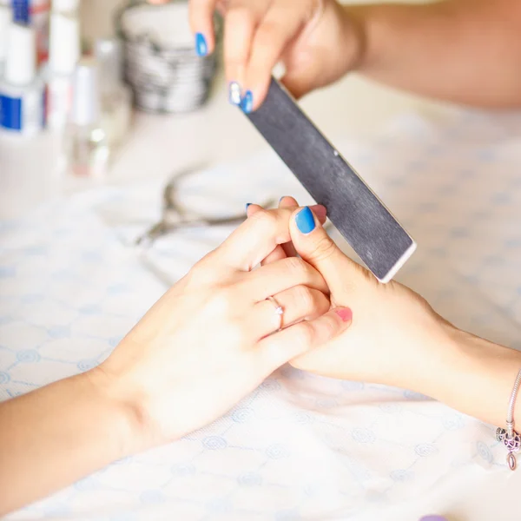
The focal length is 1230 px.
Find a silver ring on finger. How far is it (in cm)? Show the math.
Position in the image: (277, 311)
Opposite edges: (273, 297), (281, 328)
Size in the image = √((281 - 273)² + (328 - 297)²) = 32 px
Physical size ≈ 1.8 cm
Distance = focal length × physical size / size in the image = 1230 × 1.8 / 32 = 69.2 cm
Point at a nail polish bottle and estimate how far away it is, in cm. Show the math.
Position in the image: (86, 126)
Opposite edges: (85, 59), (88, 175)
Size in the image = √((88 - 85)² + (175 - 59)²) = 116 px
Physical size ≈ 8.9 cm
Distance = focal length × physical size / size in the image = 1230 × 8.9 / 116 = 94.4 cm
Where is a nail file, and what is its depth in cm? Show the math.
Position in the image: (333, 184)
Opposite edges: (265, 101), (400, 266)
Size in the image = √((400 - 265)² + (266 - 101)²) = 213 px
Physical size ≈ 12.2 cm
Distance = focal length × physical size / size in the image = 1230 × 12.2 / 213 = 70.5 cm
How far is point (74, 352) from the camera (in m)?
0.735
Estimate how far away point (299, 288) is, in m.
0.700
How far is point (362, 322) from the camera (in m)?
0.703
